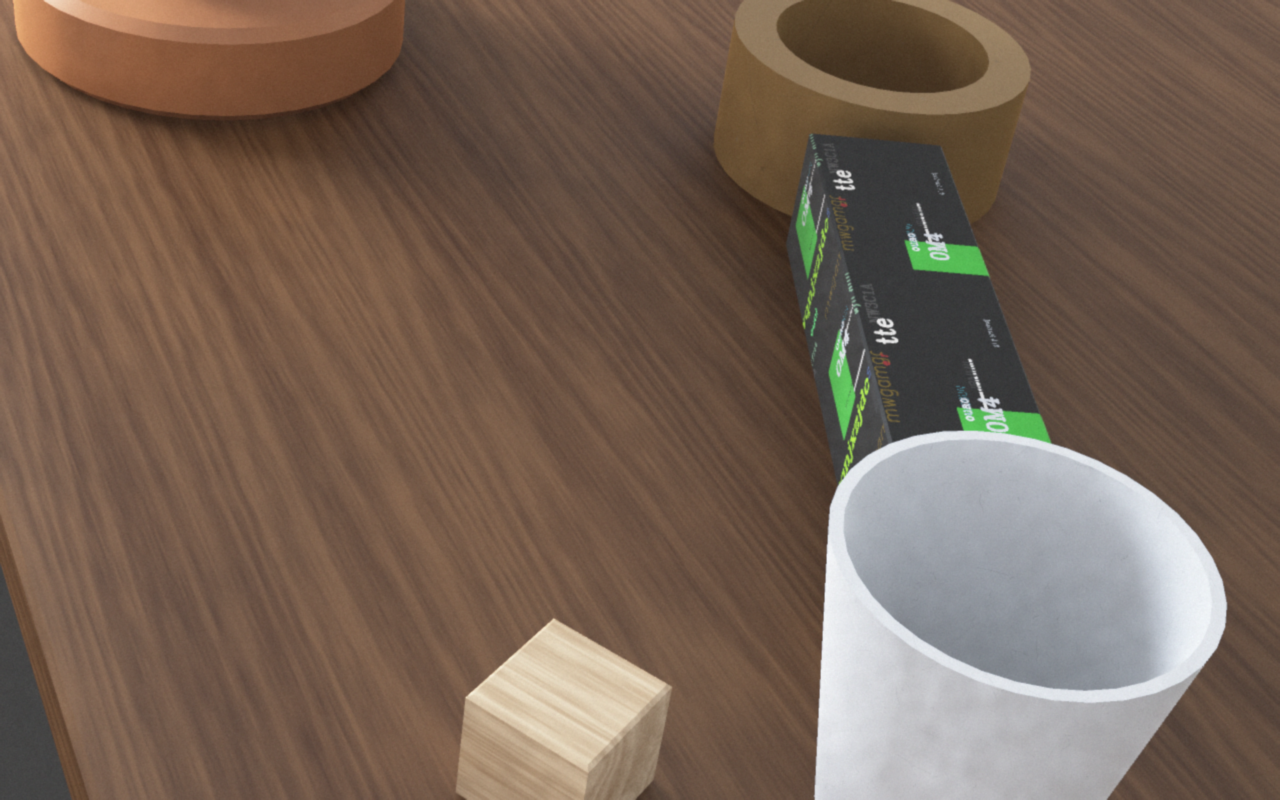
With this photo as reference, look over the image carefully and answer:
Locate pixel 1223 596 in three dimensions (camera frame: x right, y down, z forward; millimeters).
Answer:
(119, 40, 368)

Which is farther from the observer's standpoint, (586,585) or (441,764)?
(586,585)

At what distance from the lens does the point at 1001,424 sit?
468 millimetres

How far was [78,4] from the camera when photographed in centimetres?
61.0

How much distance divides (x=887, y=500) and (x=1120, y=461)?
6.51 inches

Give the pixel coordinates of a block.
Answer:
(562, 724)

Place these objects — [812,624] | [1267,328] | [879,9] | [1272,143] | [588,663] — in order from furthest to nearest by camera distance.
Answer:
[1272,143] > [879,9] > [1267,328] > [812,624] > [588,663]

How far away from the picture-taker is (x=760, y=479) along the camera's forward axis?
0.507 m

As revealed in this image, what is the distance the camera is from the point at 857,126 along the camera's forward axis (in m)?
0.600

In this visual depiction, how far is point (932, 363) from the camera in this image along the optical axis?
1.596 feet

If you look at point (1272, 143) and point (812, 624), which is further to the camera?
point (1272, 143)

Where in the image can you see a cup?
[1007, 604]

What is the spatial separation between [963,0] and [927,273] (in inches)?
12.36

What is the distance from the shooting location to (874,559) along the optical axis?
15.86 inches

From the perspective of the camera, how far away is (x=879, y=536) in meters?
0.401

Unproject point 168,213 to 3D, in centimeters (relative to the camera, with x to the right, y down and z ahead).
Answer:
(-15.0, -5.9, 57.6)

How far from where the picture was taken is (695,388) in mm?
538

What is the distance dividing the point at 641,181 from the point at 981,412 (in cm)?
20.1

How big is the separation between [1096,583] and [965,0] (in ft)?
1.485
